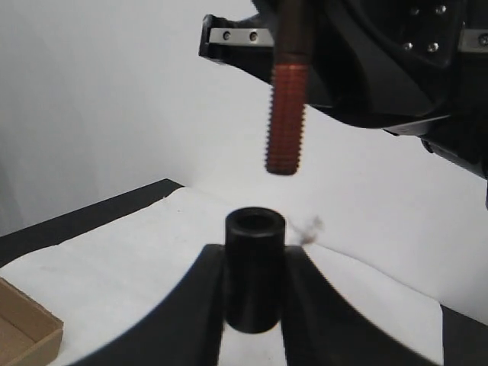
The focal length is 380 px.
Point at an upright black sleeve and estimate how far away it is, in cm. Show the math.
Pixel: (255, 263)
Endpoints: (255, 207), (255, 333)
Apparent size = 333 - 207 = 126 px
True size: about 3.6 cm
Depth = focal length * true size / apparent size = 380 * 3.6 / 126 = 10.9 cm
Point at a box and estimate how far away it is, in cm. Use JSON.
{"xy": [24, 331], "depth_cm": 42.9}
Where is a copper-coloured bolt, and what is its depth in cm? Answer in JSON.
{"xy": [286, 115], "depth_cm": 8.8}
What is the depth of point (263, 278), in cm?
10.4
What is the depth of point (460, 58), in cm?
13.2
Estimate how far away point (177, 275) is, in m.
0.597
